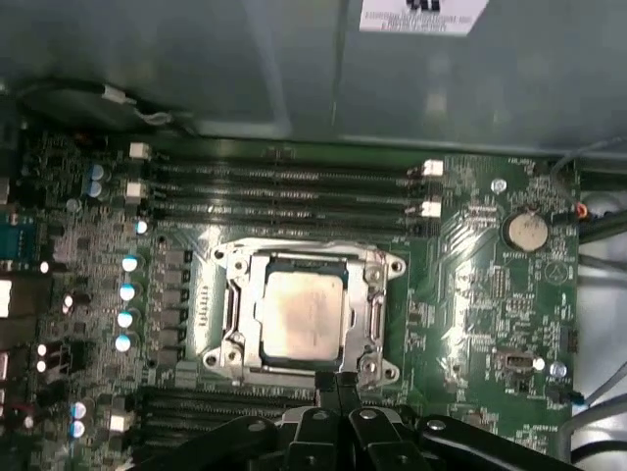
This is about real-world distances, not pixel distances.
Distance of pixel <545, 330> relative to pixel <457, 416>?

My estimate is 65mm.

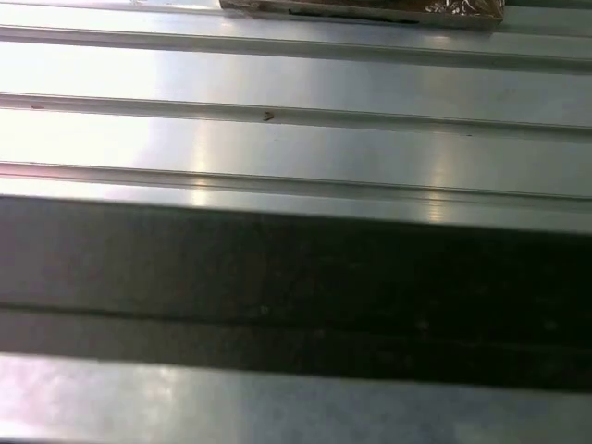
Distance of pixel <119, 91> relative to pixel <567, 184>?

My estimate is 253mm.

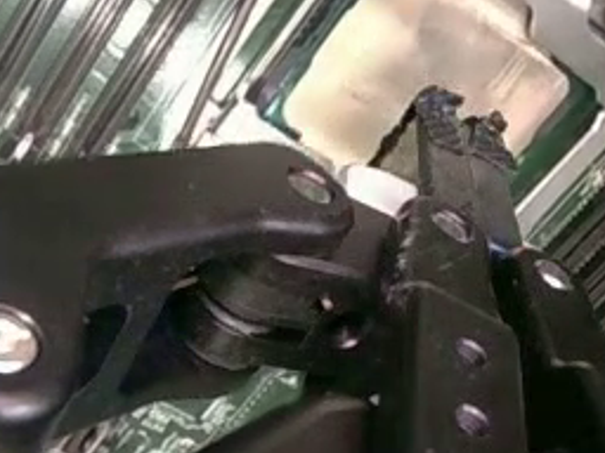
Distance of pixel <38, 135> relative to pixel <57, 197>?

My estimate is 102mm.

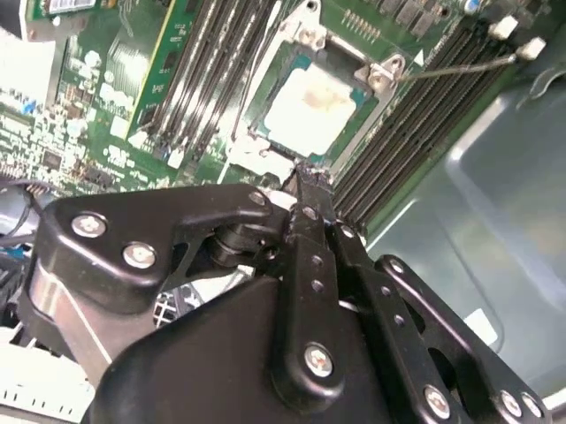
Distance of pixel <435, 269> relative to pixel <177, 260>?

My estimate is 151mm.

